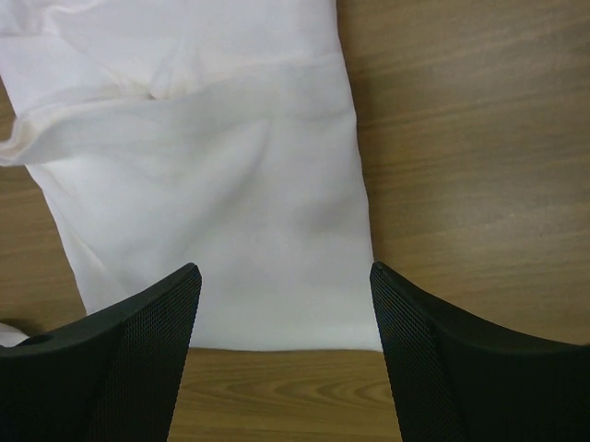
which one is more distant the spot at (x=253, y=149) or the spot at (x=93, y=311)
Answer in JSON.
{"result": "spot at (x=93, y=311)"}
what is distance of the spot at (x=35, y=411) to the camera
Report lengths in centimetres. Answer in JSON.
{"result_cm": 6}
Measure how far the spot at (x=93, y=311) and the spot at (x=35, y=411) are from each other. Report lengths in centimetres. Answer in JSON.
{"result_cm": 26}
